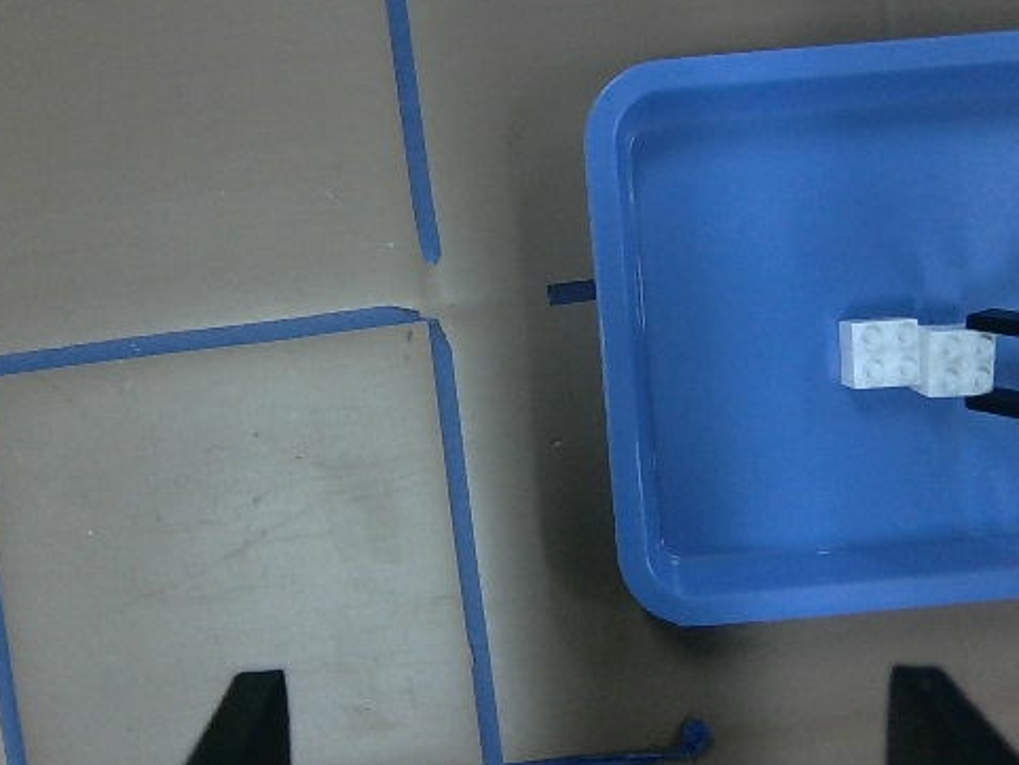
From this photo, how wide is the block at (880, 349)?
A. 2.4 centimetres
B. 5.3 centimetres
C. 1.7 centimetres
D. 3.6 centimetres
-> D
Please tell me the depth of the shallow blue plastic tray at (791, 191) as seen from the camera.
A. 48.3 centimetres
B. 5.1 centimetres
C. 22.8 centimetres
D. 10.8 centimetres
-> A
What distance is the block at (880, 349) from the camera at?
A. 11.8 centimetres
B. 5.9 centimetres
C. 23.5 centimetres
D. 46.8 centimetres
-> D
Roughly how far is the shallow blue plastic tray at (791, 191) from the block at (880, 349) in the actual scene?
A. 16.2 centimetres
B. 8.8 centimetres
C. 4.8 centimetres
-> B
